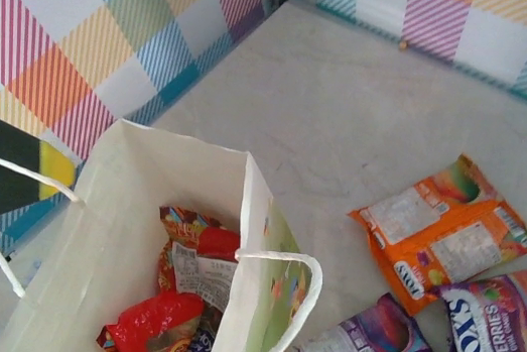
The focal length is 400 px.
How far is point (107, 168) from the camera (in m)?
0.30
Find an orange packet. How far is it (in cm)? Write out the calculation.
Position in the image: (443, 230)
Opposite edges: (378, 266), (503, 199)
Size in the image = √((503 - 378)² + (266 - 199)²) = 142 px
Actual size ≈ 15.6 cm
Depth = focal length × actual size / size in the image = 400 × 15.6 / 142 = 43.9 cm
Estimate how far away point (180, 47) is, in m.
0.67
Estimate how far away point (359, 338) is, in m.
0.39
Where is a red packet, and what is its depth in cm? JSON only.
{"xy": [156, 321], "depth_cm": 34.9}
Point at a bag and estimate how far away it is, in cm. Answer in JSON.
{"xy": [45, 296], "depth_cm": 25.9}
